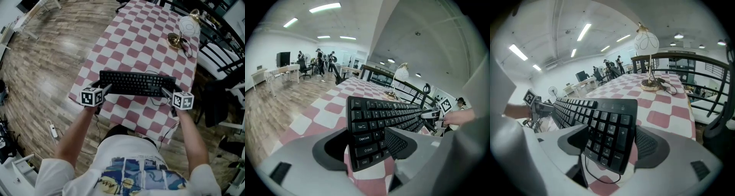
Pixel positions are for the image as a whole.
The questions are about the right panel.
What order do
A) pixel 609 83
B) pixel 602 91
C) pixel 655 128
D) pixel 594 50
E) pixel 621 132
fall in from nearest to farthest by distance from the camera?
pixel 621 132 → pixel 655 128 → pixel 602 91 → pixel 609 83 → pixel 594 50

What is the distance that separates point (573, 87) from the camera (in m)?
2.618

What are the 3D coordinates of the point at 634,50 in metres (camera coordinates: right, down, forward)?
(1.962, -4.222, 4.242)

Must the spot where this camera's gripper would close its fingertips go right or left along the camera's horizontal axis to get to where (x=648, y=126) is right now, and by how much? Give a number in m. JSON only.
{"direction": "right", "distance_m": 0.132}

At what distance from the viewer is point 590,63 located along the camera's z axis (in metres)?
5.596

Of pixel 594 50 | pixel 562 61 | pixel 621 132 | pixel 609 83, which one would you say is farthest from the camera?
pixel 594 50

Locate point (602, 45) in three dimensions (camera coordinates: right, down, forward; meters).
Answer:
(-0.993, -5.469, 4.970)

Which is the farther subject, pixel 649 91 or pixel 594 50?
pixel 594 50

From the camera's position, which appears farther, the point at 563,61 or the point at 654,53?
the point at 563,61

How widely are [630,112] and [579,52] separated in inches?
275.87

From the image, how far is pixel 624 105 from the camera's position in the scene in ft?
0.350

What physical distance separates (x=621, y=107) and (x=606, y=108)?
30 millimetres

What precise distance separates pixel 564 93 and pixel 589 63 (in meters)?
3.974

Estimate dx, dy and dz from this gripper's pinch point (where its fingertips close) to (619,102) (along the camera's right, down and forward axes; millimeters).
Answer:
(21, -43, 5)

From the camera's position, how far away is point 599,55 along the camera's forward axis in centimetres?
597.9

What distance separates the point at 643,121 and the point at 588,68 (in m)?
6.742

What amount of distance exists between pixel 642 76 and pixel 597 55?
7.200 metres

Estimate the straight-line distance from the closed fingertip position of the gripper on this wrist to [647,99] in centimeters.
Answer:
26.7

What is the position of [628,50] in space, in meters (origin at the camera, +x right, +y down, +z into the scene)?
(1.524, -4.385, 4.601)

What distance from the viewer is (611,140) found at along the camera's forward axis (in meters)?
0.088

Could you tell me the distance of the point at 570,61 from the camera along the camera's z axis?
4.213 metres

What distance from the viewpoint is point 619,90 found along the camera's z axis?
0.475 metres

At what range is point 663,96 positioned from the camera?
0.853 ft

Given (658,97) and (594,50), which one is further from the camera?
(594,50)

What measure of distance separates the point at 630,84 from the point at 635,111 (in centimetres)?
45.8

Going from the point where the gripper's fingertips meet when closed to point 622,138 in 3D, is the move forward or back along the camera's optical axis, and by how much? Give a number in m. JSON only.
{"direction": "back", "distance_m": 0.024}

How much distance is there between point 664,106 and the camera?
0.211 m
